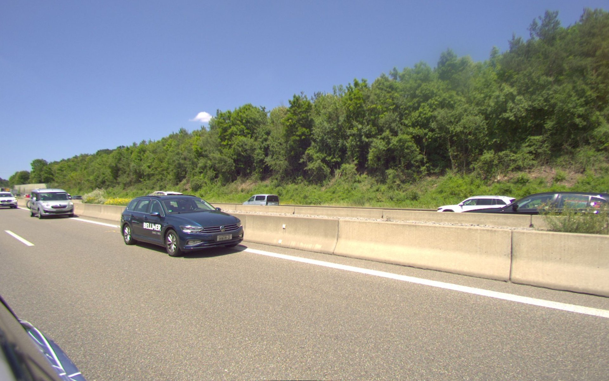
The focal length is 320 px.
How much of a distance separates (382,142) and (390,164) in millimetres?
3329

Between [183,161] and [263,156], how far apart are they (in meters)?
27.7

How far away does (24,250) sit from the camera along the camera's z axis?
27.9ft

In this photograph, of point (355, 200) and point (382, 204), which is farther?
point (355, 200)

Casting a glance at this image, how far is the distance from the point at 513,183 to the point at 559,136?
21.6 ft

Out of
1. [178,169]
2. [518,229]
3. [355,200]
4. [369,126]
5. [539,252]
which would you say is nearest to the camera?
[539,252]

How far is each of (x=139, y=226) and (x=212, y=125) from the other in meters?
60.6

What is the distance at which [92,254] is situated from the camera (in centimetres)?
804

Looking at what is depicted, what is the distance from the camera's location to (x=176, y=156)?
72.5 metres

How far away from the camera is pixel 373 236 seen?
6.90 meters

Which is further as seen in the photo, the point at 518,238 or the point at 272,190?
the point at 272,190

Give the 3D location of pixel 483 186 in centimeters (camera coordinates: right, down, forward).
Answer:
(1777, -26, 3059)

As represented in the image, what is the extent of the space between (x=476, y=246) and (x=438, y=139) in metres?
33.8

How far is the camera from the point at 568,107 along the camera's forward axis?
27.6 metres

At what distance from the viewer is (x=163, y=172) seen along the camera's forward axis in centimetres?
7865

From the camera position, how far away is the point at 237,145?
5712cm

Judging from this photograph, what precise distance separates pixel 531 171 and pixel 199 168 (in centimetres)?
5546

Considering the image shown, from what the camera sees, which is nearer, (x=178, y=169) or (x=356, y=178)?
(x=356, y=178)

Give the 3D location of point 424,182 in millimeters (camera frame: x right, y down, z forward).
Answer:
(13952, -714, 35442)

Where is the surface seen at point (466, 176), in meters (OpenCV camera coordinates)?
(17.03, -1.26, 32.41)

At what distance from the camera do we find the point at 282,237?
8613 mm

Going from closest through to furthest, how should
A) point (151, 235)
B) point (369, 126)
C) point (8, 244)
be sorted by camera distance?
point (151, 235) < point (8, 244) < point (369, 126)

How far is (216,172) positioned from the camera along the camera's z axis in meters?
62.6
